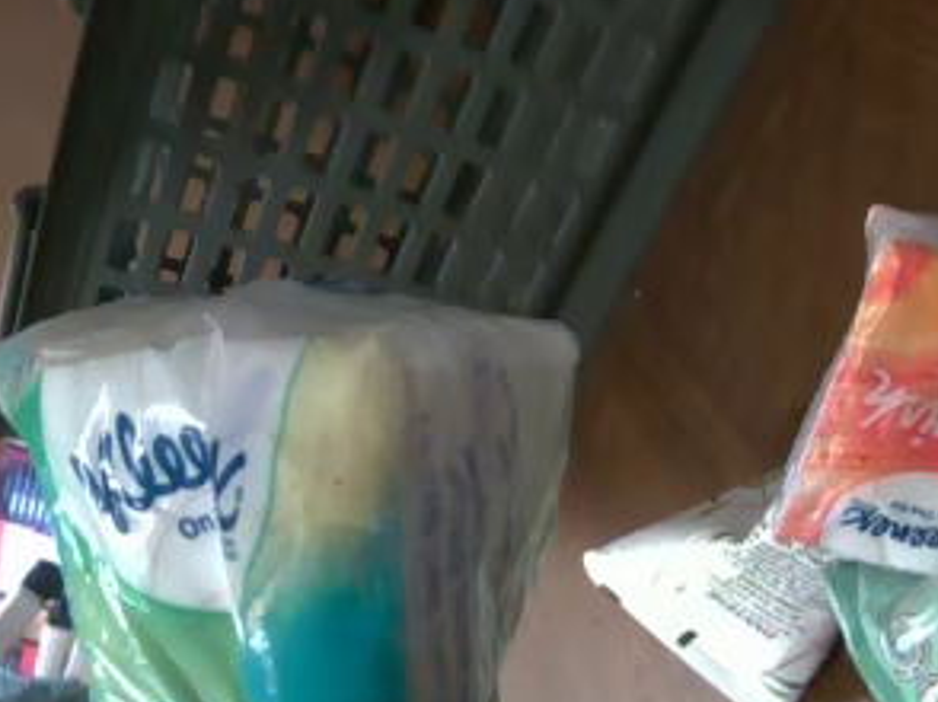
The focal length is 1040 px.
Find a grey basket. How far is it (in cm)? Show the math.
Position in the image: (429, 23)
Edge pixels: (77, 67), (731, 85)
Apparent span = √((731 - 77)² + (85 - 67)²) = 654 px
Physical span ≈ 28.9 cm
Distance from the camera = focal length · physical span / apparent span = 1040 · 28.9 / 654 = 46.0 cm
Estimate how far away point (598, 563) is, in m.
0.320
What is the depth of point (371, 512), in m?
0.076
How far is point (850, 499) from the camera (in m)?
0.223
